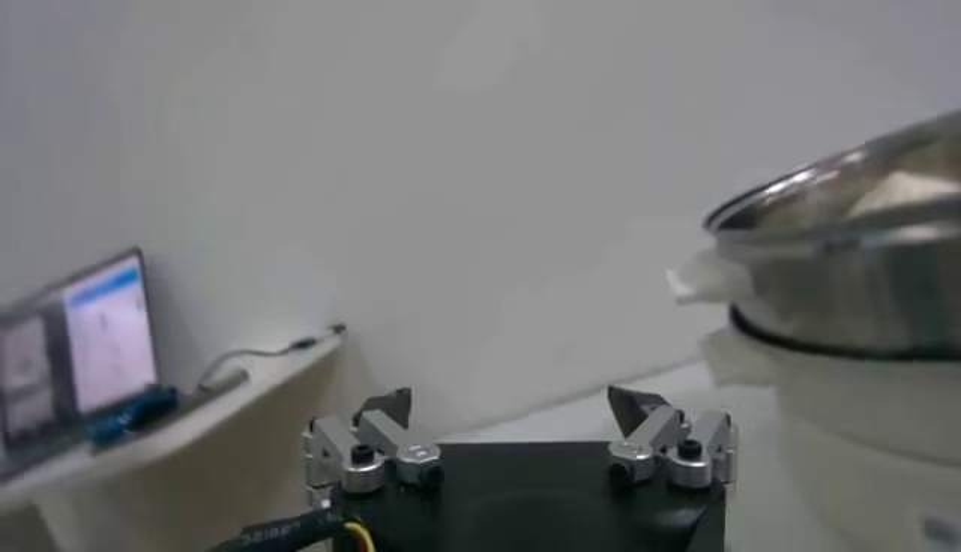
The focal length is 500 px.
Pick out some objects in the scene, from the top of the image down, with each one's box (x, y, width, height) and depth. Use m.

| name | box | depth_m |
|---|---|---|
| white electric cooker | [668, 111, 293, 441] | 0.235 |
| stainless steel steamer pot | [670, 111, 291, 247] | 0.255 |
| laptop | [0, 249, 158, 231] | 0.794 |
| black cable | [195, 324, 152, 66] | 0.694 |

